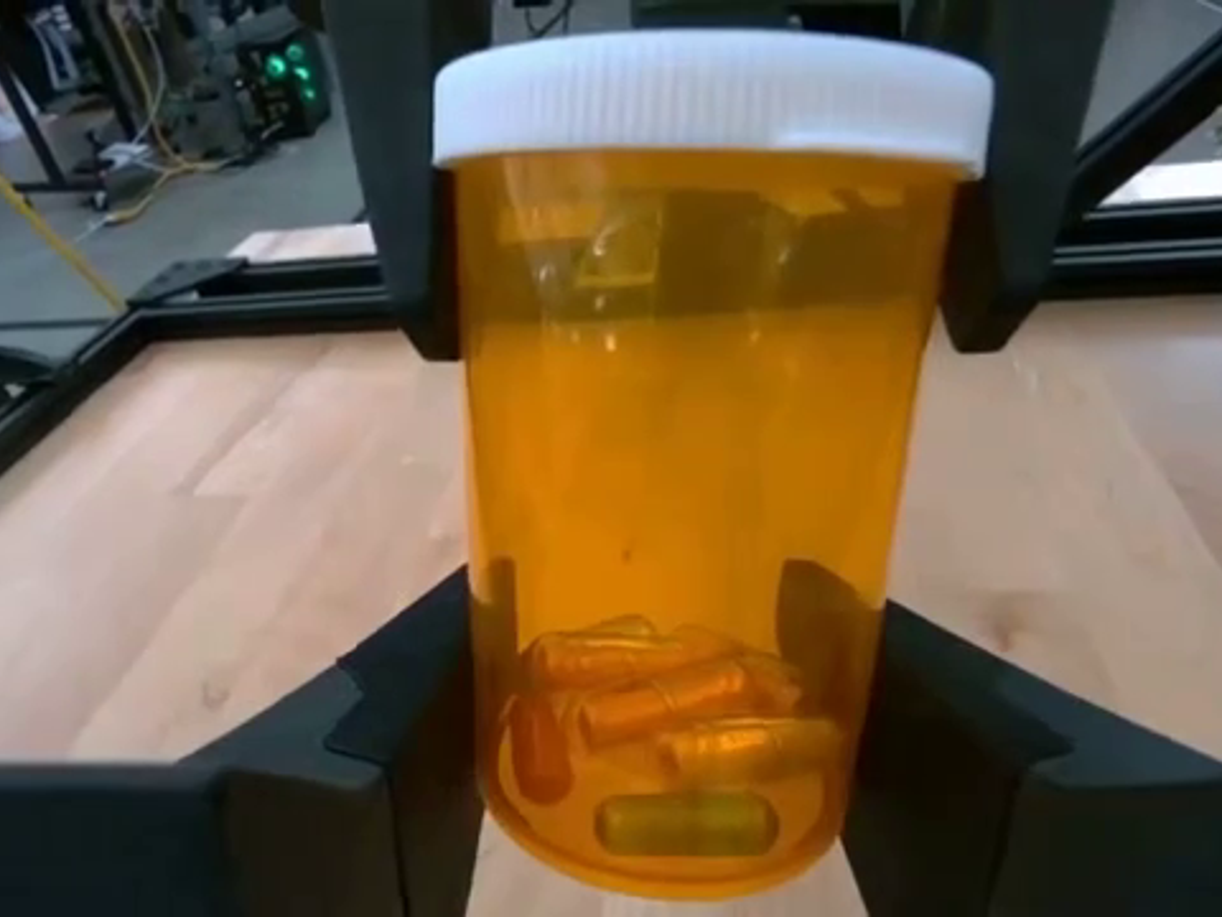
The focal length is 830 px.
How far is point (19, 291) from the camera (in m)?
3.11
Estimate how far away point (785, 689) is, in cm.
6.7
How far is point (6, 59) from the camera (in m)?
3.75
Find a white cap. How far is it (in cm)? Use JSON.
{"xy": [693, 87], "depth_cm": 5.2}
